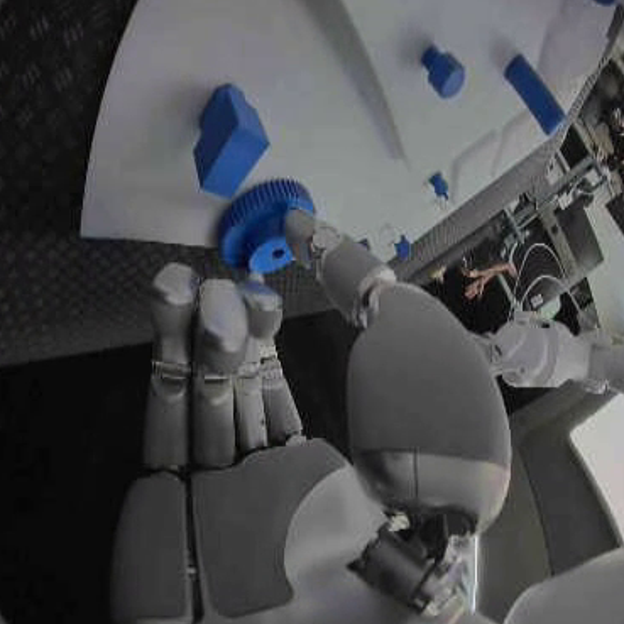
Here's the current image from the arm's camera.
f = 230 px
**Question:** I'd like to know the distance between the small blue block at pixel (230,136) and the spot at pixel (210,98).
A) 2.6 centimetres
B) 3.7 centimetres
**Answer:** A

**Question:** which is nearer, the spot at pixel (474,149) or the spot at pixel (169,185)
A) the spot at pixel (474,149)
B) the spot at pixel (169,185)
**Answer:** B

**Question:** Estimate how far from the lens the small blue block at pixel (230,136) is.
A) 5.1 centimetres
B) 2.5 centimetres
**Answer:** A

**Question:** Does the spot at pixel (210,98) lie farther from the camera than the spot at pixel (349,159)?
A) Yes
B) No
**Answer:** B

